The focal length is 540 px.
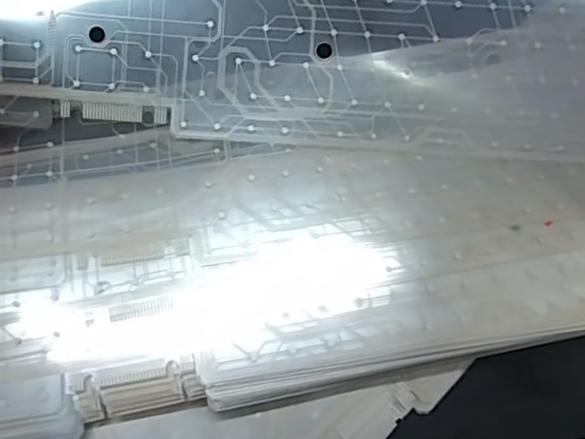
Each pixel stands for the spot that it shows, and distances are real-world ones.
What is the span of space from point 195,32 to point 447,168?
0.158m

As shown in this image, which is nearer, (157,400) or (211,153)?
(157,400)

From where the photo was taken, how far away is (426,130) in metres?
0.309

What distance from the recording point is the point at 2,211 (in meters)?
0.274

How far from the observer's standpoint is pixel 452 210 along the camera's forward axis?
0.994ft

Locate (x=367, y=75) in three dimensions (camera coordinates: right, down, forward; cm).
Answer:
(4.1, -8.0, 30.4)

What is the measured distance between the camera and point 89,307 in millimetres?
262

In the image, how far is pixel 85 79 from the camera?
0.928 feet

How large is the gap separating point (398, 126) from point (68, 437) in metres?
0.232

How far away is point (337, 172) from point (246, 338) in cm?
10.1

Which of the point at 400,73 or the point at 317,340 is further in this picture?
the point at 400,73

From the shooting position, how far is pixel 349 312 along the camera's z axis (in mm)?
274

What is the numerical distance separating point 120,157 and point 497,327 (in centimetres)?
21.4

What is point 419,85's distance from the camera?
30.9 cm

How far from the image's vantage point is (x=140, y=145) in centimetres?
29.6

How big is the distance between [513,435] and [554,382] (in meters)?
0.035

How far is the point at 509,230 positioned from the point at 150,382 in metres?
0.202

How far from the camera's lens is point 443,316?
0.919ft

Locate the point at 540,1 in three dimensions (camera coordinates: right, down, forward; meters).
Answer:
(0.133, -0.118, 0.303)

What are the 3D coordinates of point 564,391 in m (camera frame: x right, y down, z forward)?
(0.138, 0.088, 0.301)

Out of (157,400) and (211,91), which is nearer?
(157,400)
